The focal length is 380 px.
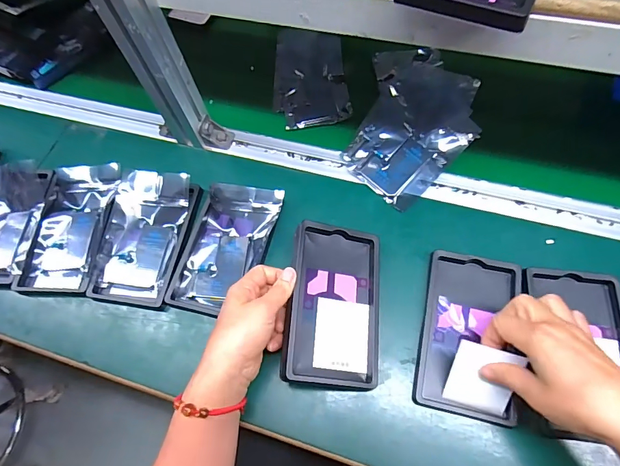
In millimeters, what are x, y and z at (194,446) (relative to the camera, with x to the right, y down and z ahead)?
(-94, 174, 313)

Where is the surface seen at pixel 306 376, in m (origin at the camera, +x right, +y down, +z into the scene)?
(-0.004, 0.134, 0.358)

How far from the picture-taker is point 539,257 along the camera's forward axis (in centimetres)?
42.8

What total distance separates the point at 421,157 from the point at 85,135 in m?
0.468

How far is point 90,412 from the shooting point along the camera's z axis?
1.169m

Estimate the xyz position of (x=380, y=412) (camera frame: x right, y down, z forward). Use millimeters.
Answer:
(69, 174, 371)

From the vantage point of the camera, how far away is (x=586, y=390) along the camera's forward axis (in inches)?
10.57

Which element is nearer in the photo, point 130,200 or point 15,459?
point 130,200

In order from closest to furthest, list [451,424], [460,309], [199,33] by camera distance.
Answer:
1. [451,424]
2. [460,309]
3. [199,33]

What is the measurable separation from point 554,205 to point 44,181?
64.1 centimetres

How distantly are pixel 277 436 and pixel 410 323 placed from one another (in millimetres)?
177

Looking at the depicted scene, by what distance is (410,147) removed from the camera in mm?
477

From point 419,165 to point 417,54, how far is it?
190 mm

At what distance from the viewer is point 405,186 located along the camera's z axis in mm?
468

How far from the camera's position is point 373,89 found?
54.0cm

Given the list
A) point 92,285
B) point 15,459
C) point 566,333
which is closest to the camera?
point 566,333

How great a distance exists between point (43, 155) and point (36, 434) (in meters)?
0.949

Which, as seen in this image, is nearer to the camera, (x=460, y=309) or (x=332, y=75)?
(x=460, y=309)

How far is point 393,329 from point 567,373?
163 mm

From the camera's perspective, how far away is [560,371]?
0.922 ft

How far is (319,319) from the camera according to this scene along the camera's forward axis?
389mm

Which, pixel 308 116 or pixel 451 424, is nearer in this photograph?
pixel 451 424

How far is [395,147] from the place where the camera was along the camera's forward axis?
480mm
